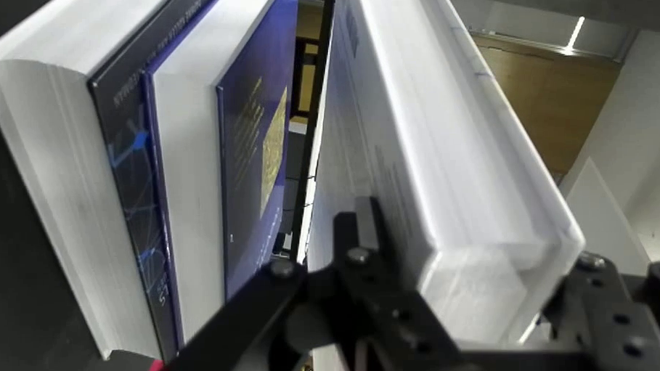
Pixel (526, 51) appears at a camera distance of 149 in.
In camera coordinates, pixel (398, 9) has a depth of 8 in.
Between pixel (567, 27) and pixel (99, 14), the greater distance from the camera belongs to pixel (567, 27).
Of pixel (132, 270) and pixel (34, 59), nearest the camera position is pixel (34, 59).
The estimated depth of pixel (136, 293) from the camera is 12 in.
